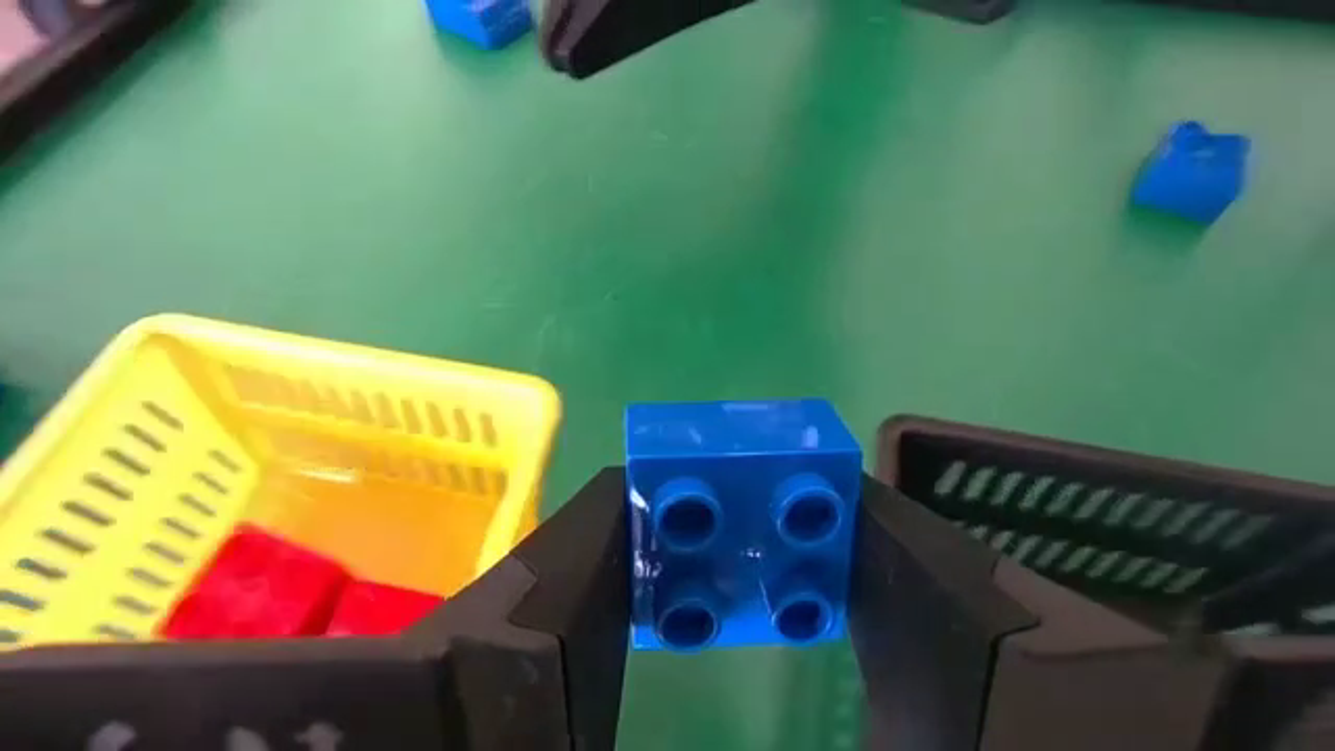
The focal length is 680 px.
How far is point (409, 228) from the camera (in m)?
0.263
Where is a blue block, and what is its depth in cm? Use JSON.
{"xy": [741, 522], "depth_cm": 8.8}
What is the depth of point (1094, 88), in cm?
31.2
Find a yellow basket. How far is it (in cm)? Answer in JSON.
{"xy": [274, 472], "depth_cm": 20.1}
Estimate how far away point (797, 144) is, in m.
0.290
